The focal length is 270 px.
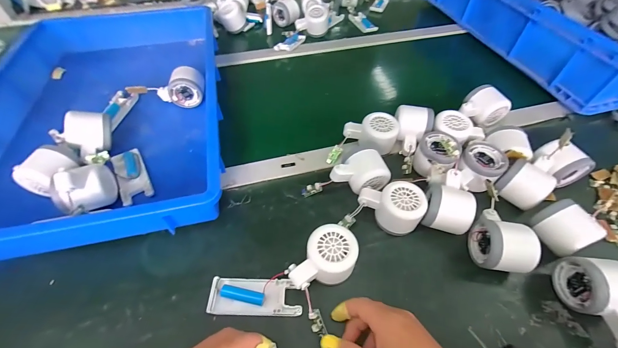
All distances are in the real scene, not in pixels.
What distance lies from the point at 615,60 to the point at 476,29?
316 mm

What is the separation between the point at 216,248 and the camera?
0.357m

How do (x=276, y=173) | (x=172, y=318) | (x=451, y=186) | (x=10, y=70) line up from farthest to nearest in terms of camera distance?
(x=10, y=70)
(x=276, y=173)
(x=451, y=186)
(x=172, y=318)

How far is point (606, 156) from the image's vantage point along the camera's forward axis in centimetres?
45.6

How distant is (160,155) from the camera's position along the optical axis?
454 millimetres

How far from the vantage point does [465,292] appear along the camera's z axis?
12.99 inches

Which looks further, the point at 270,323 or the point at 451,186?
the point at 451,186

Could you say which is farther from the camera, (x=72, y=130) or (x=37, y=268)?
(x=72, y=130)

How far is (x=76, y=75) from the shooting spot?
585mm

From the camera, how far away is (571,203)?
0.344 metres

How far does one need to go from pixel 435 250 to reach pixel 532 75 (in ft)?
1.566

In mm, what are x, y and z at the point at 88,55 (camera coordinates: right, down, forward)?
(-496, -266, 616)

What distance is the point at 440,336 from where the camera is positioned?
0.303 meters

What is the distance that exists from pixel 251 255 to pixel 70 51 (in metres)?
0.625

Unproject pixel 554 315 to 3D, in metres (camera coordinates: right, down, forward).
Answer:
(0.281, 0.162, 0.313)

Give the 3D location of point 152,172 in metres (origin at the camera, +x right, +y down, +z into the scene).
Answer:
(-0.240, -0.002, 0.418)

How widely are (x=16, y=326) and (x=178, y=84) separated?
0.386 meters

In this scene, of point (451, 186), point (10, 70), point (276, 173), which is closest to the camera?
point (451, 186)

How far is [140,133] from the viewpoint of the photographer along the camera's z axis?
482 millimetres

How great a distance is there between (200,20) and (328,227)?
22.65 inches

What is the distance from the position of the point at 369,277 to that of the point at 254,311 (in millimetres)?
142

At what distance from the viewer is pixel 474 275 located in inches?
13.54
